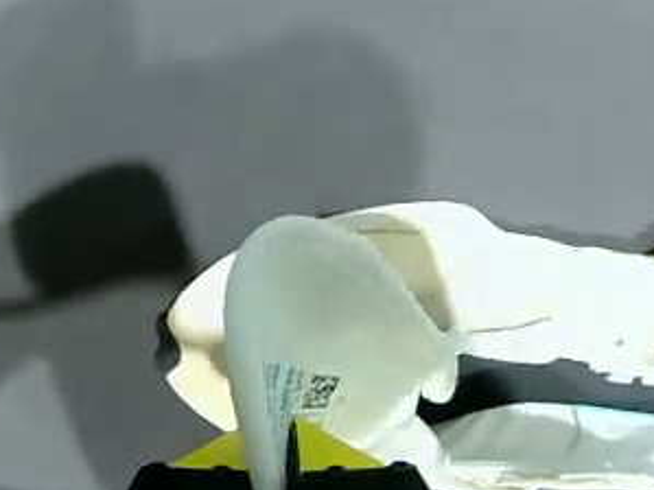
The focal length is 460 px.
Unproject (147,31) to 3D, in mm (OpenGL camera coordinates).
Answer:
(-95, 116, -218)

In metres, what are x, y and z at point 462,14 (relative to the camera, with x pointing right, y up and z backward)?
(0.072, 0.120, -0.213)

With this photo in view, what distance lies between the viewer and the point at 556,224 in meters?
0.21

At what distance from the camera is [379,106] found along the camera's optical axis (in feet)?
0.71

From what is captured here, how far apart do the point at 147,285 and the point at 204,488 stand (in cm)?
15.5

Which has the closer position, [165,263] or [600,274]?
[600,274]

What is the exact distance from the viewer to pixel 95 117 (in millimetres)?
219

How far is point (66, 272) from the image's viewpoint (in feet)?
0.73

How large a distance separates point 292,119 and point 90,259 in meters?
0.13

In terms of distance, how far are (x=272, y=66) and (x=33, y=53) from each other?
15.0 centimetres

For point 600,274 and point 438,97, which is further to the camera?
point 438,97

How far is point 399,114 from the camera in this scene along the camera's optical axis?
0.707 feet

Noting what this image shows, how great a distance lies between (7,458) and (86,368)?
10.4 cm

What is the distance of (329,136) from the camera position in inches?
8.52

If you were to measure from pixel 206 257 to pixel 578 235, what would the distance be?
0.19 m

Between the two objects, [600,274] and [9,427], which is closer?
[600,274]

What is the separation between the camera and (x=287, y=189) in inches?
8.56

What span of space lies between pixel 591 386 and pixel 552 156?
0.397 feet

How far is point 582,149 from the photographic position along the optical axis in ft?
0.70

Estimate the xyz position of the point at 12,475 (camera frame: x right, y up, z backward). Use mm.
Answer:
(-205, -153, -226)

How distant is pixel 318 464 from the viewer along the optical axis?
3.85 inches
